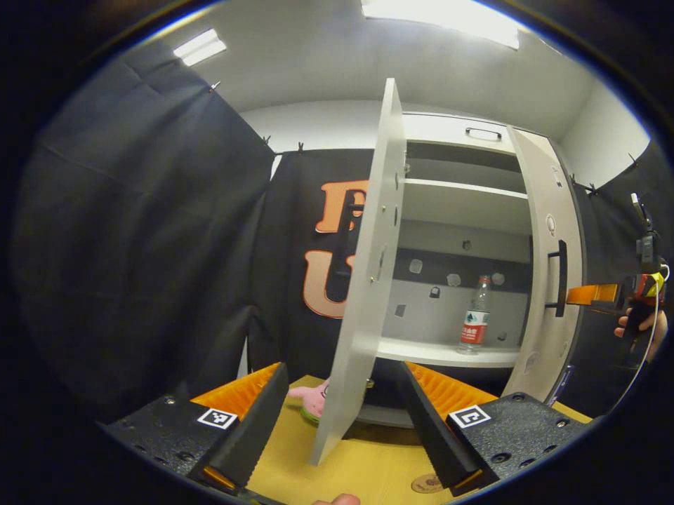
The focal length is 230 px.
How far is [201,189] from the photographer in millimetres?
689

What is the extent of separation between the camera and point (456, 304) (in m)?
0.628

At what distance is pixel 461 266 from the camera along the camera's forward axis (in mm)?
653

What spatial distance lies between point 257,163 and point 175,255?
68.7 cm

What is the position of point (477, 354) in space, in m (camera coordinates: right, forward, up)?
(0.360, 0.439, -0.298)

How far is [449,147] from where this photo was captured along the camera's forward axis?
0.499 m

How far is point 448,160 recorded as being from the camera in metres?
0.560

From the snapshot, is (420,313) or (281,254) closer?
(420,313)

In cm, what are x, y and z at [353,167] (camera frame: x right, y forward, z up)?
(8.0, 104.6, 48.3)

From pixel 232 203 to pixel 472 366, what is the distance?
1.039 meters

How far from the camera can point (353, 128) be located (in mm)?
1389

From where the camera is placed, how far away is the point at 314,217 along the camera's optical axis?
1.036m

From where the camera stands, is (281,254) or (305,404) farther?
(281,254)

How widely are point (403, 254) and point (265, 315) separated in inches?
26.77

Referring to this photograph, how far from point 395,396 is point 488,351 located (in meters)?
0.306

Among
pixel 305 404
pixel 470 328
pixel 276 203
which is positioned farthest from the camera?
pixel 276 203

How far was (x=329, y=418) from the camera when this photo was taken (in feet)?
0.612
